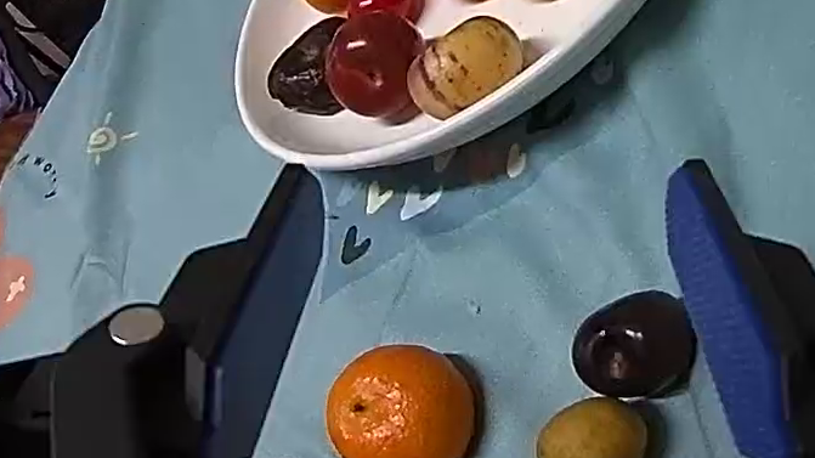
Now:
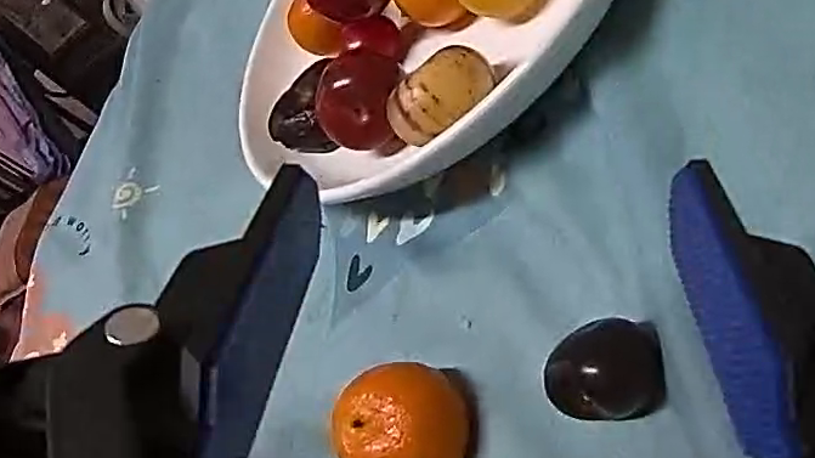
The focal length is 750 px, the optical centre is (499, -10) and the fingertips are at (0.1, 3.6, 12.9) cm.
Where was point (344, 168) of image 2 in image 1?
[347, 133]
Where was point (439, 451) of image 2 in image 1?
[443, 441]
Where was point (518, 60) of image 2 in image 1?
[552, 38]
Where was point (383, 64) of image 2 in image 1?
[402, 29]
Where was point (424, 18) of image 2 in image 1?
out of view
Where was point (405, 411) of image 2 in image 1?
[411, 398]
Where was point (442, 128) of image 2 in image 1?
[466, 103]
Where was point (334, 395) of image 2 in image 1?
[332, 375]
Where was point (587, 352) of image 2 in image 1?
[617, 346]
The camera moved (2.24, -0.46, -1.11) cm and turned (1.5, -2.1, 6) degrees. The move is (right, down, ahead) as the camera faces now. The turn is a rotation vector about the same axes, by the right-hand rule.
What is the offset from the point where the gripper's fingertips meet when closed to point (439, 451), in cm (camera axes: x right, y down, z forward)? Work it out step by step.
In image 1: (443, 441)
Lens distortion: too large to triangulate
Estimated depth ≈ 18.8 cm
Right of the camera ≈ -1.8 cm
Down from the camera ≈ 13.4 cm
Offset = (right, down, depth) - fingertips = (-1.8, 13.4, 18.8) - (0.1, 3.6, 12.9) = (-1.9, 9.8, 5.9) cm
Between the fingers? no
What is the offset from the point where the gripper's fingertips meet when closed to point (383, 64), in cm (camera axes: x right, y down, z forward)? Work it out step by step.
In image 1: (402, 29)
Lens distortion: small
With the camera's turn undone = (402, 29) rotated by (-1.5, 2.1, -6) degrees = (435, 57)
Shift in x = 435 - 383 = 52 px
Pixels from centre = 435 - 499 = -64 px
Depth = (focal length * move right - pixels from centre * move ahead) / shift = (750 * 2.24 - (-64) * (-1.11)) / 52 = (1680 - 71.04) / 52 = 1608.96 / 52 = 30.9 cm
Right of the camera = (x - centre x) * depth / focal length = (383 - 499) * 30.9 / 750 = -4.8 cm
Down from the camera = (y - centre y) * depth / focal length = (64 - (-10)) * 30.9 / 750 = 3.0 cm
Offset = (right, down, depth) - fingertips = (-4.8, 3.0, 30.9) - (0.1, 3.6, 12.9) = (-4.9, -0.6, 18.0) cm
Between the fingers? no
